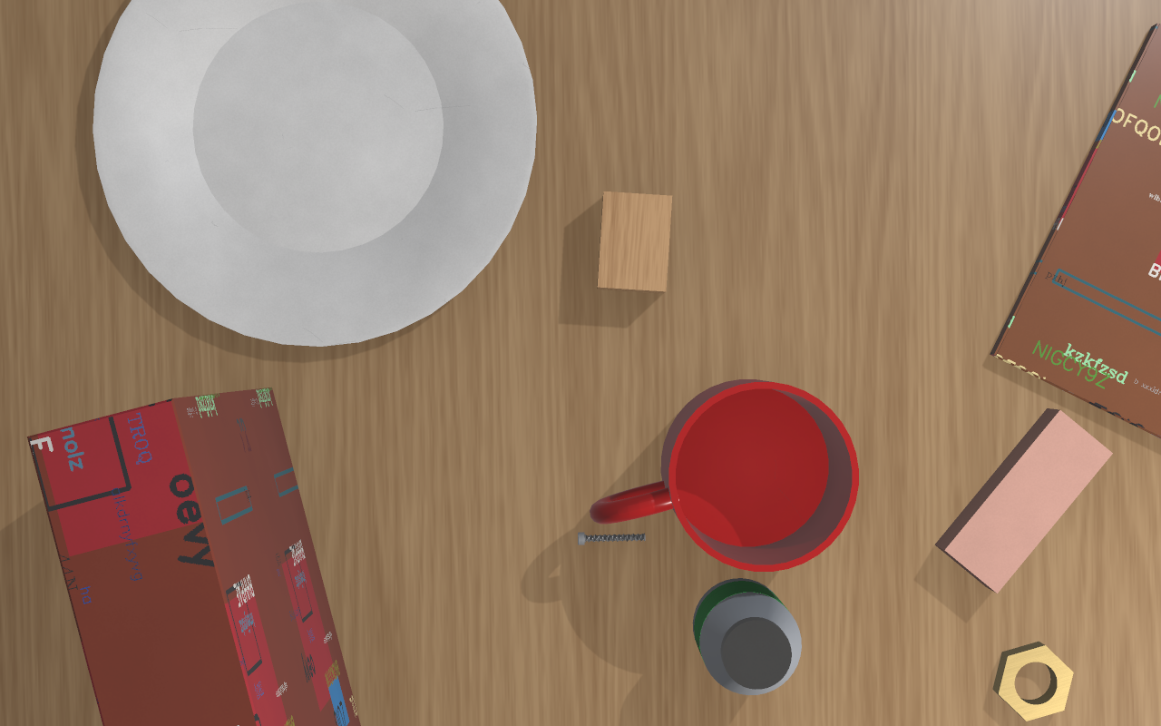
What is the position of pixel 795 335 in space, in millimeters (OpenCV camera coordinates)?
(103, -13, 1197)

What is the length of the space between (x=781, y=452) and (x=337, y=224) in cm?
23.8

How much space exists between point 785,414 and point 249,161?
0.28 meters

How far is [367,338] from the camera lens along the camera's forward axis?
1178 mm

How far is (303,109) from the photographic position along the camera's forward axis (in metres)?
1.19

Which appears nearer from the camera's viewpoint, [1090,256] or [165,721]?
[165,721]

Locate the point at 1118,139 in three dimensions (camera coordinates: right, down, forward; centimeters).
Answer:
(25.5, -10.6, 118.3)

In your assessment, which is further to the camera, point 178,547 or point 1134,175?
point 1134,175

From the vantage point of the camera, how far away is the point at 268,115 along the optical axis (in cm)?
119.2

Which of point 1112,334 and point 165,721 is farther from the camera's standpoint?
point 1112,334

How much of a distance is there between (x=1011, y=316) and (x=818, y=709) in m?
0.21

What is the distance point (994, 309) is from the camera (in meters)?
1.20

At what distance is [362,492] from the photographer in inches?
47.14

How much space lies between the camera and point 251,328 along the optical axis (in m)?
1.18

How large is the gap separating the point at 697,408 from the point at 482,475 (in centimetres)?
14.9

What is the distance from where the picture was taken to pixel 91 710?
1.20 metres

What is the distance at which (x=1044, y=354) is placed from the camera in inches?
46.58

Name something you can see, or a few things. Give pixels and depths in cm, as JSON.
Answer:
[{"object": "plate", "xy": [315, 156], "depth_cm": 119.3}, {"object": "mug", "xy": [751, 475], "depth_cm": 119.3}]
